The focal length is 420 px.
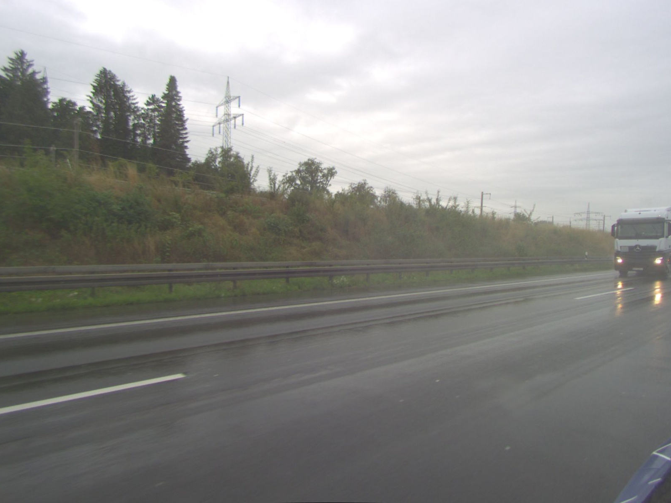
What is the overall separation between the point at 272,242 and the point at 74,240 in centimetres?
784

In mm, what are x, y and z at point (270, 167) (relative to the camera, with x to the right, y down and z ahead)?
(-3637, -4551, 23357)

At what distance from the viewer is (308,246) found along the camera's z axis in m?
19.5

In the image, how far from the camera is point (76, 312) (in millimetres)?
9667

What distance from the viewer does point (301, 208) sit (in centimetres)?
2182

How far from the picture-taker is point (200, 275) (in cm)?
1211

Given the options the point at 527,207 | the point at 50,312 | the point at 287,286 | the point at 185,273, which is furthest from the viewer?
the point at 527,207

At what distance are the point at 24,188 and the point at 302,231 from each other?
1160cm

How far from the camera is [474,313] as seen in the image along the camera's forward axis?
8.88 metres

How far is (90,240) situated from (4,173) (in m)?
3.19

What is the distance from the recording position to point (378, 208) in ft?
91.9

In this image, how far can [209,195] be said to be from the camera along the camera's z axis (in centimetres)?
1933

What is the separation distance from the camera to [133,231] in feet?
46.4

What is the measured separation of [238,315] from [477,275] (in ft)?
50.9

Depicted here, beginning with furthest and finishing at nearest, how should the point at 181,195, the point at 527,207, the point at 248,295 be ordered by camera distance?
the point at 527,207, the point at 181,195, the point at 248,295

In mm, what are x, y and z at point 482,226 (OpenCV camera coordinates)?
(11644, -1853, 32967)

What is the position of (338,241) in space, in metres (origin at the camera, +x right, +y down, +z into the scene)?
(0.16, -0.52, 21.54)

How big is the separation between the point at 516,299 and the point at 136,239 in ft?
40.2

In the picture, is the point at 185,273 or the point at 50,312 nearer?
the point at 50,312

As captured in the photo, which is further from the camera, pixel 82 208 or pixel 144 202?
pixel 144 202

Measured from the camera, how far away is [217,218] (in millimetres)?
17976

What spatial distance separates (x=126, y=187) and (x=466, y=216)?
25.4 meters

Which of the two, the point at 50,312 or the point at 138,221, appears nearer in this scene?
the point at 50,312
